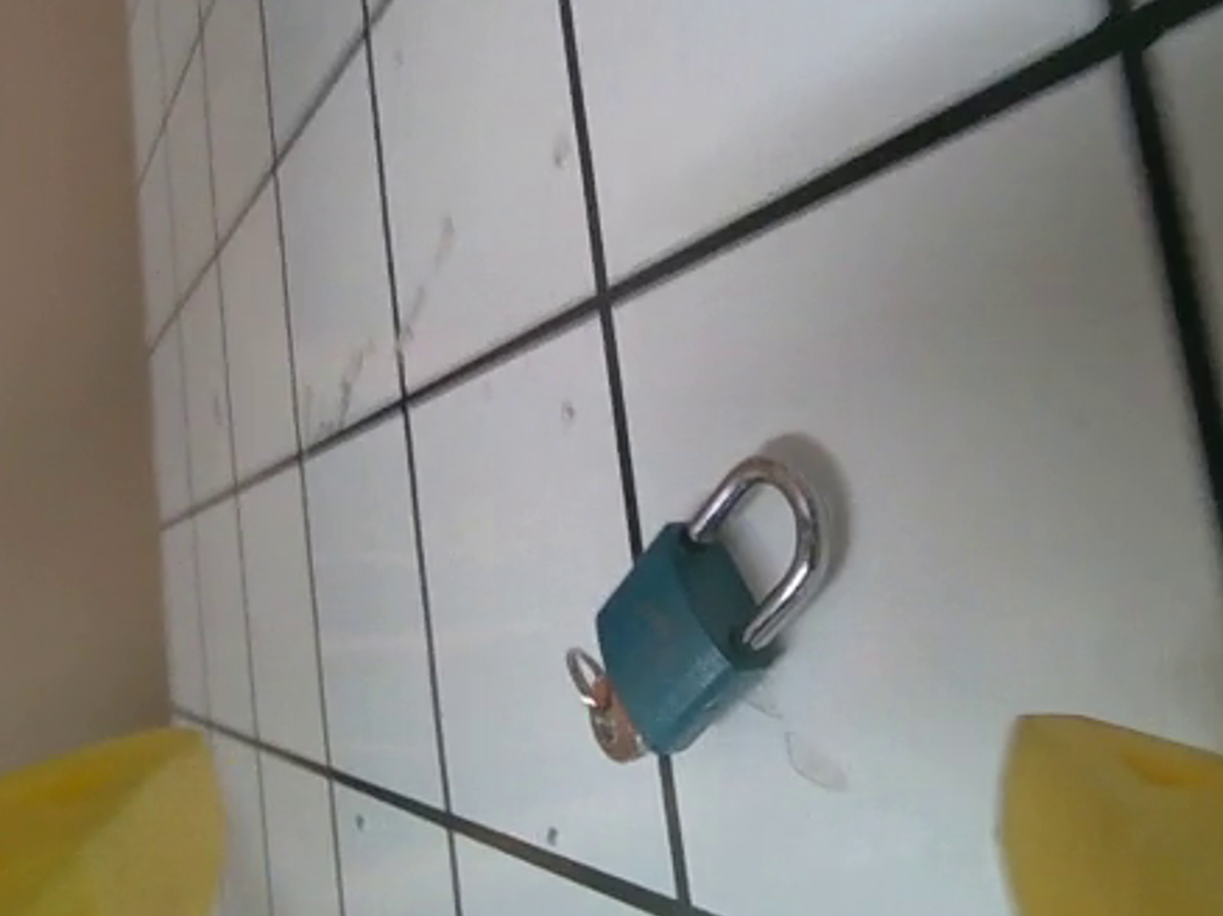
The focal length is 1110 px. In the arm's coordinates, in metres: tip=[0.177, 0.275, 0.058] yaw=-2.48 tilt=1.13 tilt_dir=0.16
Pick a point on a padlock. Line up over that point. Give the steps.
Padlock: at (685, 640)
Going straight down, the gripper lands at: (1021, 688)
Gap right in the image ≈ -0.049 m
Gap up in the image ≈ -0.004 m
Image right, in the arm's axes = (cos(yaw), sin(yaw)) = (cos(-2.48), sin(-2.48)) = (-0.789, -0.614)
Image up, in the arm's axes = (-sin(yaw), cos(yaw)) = (0.614, -0.789)
Move = gap right × image right + gap up × image up = -0.049 × (-0.789, -0.614) + (-0.004) × (0.614, -0.789) = (0.036, 0.033) m
New position = tip + move = (0.177, 0.275) + (0.036, 0.033) = (0.213, 0.308) m
Length of the move = √(0.036² + 0.033²) = 0.049 m
Lined up already (within 0.02 m)? 0.049 ≥ 0.02, so no
